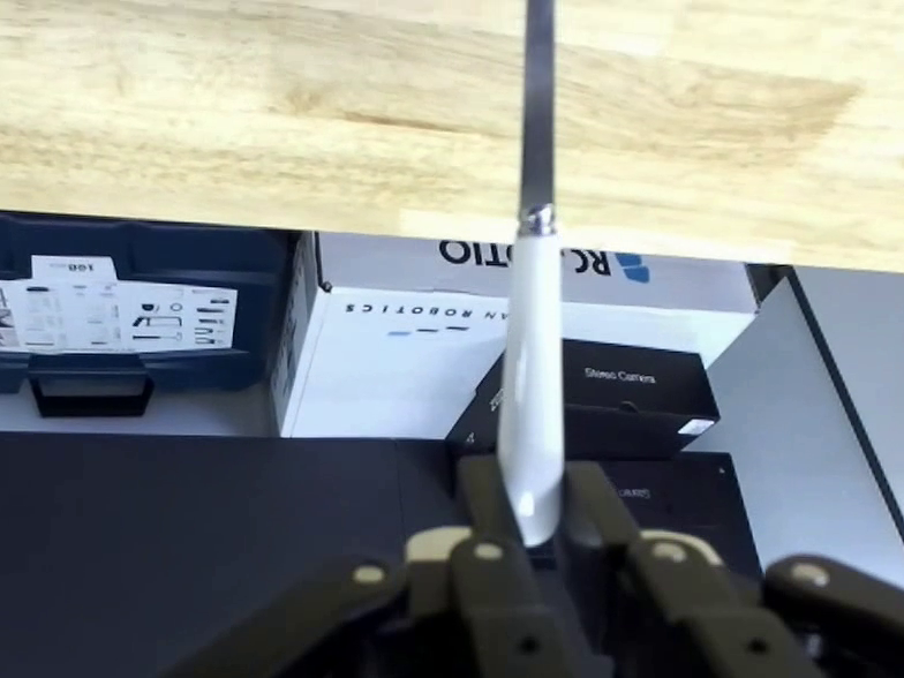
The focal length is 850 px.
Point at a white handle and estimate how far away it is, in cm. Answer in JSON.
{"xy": [529, 442], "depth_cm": 16.0}
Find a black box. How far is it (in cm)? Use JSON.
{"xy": [637, 390], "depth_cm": 78.7}
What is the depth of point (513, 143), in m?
0.40
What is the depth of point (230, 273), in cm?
77.9
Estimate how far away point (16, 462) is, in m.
0.83
